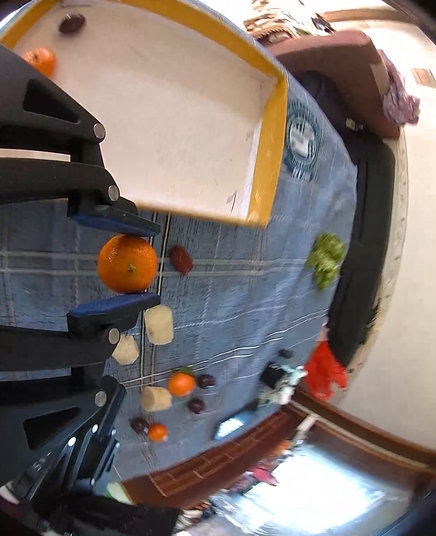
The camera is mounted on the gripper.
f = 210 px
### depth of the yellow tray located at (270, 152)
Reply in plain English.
The yellow tray located at (270, 152) sits about 8.9 inches away.

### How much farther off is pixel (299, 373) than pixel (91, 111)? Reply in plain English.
Pixel (299, 373) is farther by 12.9 inches.

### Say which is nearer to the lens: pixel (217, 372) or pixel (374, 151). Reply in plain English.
That would be pixel (217, 372).

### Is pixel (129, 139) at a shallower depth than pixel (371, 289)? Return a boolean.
true

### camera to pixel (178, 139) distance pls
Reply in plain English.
I'd say 6.9 inches.

